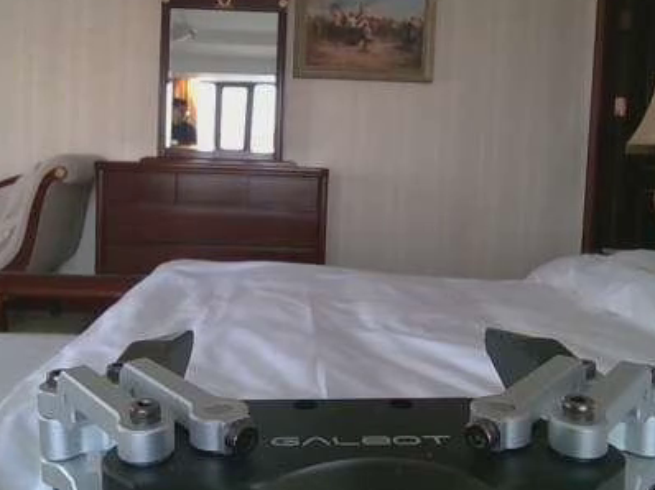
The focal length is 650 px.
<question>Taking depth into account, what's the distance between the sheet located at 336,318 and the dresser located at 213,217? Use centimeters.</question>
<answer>207.8 centimeters.</answer>
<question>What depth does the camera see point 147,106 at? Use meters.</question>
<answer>3.578 meters.</answer>
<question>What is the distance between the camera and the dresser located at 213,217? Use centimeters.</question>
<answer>321.8 centimeters.</answer>
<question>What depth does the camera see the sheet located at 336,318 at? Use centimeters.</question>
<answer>124.3 centimeters.</answer>
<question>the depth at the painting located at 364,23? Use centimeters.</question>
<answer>361.1 centimeters.</answer>
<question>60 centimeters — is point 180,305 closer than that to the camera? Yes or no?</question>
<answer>No.</answer>
